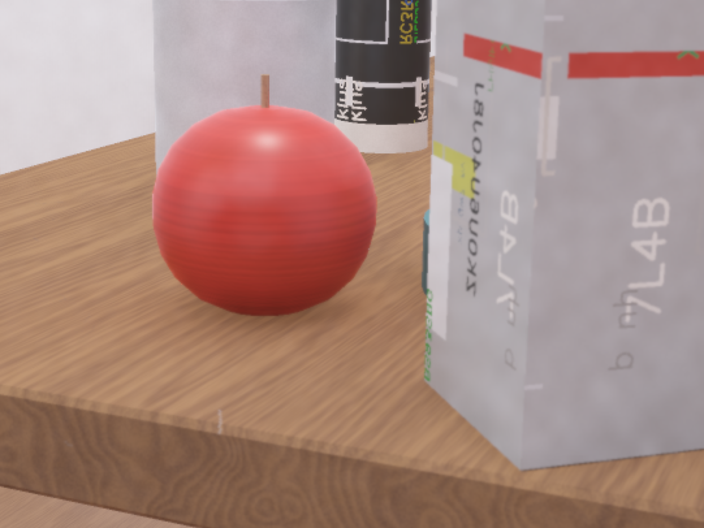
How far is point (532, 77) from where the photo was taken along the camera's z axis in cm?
29.6

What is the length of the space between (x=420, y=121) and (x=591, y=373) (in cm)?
41.8

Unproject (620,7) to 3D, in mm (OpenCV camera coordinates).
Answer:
(57, -55, 294)

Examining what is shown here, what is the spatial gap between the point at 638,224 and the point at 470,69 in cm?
5.6

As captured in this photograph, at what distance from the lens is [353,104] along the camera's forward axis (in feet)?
2.335

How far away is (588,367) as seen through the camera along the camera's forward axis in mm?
314

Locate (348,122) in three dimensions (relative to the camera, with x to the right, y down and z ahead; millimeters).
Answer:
(-2, -74, 716)

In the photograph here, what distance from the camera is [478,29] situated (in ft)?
1.061

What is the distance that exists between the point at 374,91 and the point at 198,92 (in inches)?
7.86

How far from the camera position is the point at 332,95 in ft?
1.788

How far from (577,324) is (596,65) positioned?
5.8cm

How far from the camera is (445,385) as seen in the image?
1.176 feet

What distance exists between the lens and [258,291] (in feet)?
1.336

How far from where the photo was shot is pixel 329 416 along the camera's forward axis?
0.349 m

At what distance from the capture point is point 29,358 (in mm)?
389

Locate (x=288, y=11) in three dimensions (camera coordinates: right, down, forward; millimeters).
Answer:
(-24, -94, 514)
